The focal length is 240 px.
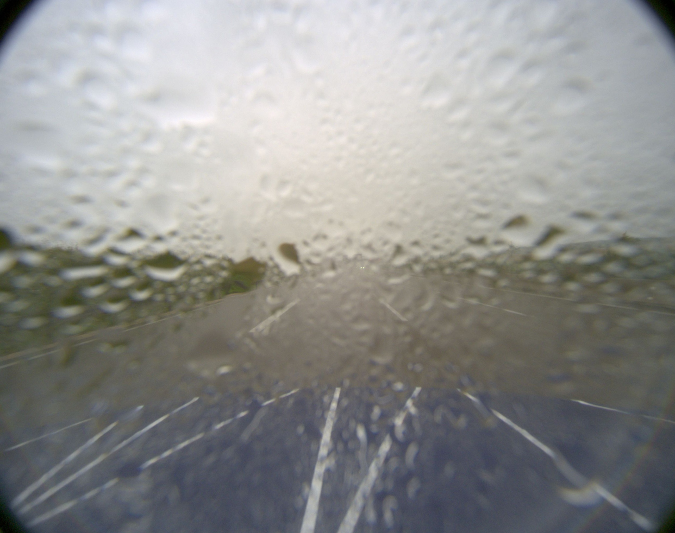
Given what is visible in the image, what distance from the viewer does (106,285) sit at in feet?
38.8

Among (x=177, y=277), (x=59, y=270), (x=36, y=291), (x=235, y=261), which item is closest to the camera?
(x=36, y=291)

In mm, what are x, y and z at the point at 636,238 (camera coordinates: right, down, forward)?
(37206, -3835, 29665)

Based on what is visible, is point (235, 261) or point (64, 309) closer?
point (64, 309)

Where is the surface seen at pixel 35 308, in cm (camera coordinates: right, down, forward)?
(-1095, 141, 855)

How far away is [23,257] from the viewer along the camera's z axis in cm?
1036

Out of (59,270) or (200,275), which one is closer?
(59,270)

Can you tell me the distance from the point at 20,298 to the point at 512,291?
2163 cm

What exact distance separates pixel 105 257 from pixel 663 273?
25217 mm

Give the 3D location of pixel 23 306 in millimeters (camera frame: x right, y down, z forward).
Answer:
(-11106, 1326, 8352)

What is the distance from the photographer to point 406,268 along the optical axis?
40616mm

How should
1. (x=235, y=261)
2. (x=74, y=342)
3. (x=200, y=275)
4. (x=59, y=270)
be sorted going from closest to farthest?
(x=74, y=342)
(x=59, y=270)
(x=200, y=275)
(x=235, y=261)

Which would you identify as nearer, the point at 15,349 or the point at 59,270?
the point at 15,349

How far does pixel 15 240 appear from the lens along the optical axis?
10.5 metres

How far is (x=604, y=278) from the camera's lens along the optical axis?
9465 millimetres

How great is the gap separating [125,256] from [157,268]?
6.07 feet

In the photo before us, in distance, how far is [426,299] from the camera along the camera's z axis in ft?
36.0

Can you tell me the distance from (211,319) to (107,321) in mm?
3681

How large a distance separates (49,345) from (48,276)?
7278mm

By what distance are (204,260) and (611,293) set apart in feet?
92.5

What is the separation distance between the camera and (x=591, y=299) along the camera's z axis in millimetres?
9427

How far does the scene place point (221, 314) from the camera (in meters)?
9.09

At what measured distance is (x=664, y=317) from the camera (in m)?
7.19
